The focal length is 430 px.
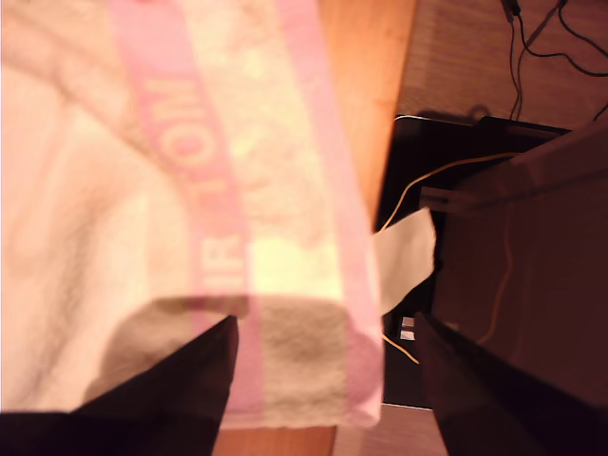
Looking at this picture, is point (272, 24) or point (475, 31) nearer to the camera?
point (272, 24)

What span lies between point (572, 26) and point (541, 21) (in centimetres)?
6.9

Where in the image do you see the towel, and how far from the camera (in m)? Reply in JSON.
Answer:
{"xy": [96, 238], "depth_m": 0.145}

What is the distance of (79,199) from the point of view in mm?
144

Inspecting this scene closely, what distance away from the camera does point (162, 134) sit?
145mm

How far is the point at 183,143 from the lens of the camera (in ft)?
0.479

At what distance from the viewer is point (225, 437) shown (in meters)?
0.151

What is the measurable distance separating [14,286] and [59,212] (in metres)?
0.028

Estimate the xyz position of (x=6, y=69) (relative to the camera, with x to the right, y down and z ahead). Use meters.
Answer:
(-0.101, -0.055, 0.140)

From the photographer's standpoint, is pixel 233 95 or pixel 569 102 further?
pixel 569 102

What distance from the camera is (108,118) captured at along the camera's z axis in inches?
5.66

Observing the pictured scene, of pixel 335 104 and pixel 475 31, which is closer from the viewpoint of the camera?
pixel 335 104

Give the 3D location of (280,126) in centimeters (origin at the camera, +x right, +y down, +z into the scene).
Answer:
(-1.2, -3.8, 14.9)

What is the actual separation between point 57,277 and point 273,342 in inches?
2.95

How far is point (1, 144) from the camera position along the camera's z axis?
0.462 ft

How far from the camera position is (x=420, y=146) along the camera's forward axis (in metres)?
0.753

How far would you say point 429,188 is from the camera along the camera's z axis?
29.69 inches

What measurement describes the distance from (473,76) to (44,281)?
0.952 metres
